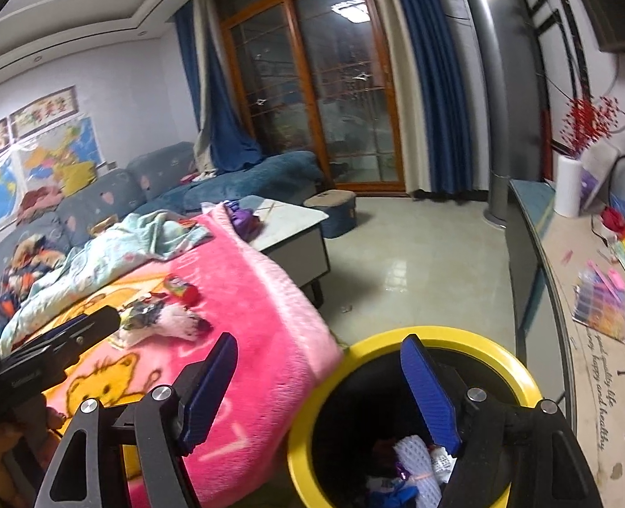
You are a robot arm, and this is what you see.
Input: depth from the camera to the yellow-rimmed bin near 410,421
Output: About 0.35 metres from the camera.
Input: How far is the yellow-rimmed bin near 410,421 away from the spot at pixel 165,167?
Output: Around 3.16 metres.
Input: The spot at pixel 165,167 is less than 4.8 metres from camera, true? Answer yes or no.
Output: Yes
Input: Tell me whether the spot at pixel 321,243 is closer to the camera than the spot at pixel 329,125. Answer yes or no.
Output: Yes
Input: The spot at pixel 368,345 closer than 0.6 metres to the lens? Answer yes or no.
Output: Yes
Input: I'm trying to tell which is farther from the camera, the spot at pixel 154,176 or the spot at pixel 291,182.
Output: It would be the spot at pixel 154,176.
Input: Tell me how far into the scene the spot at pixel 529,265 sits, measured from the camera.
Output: About 0.60 metres.
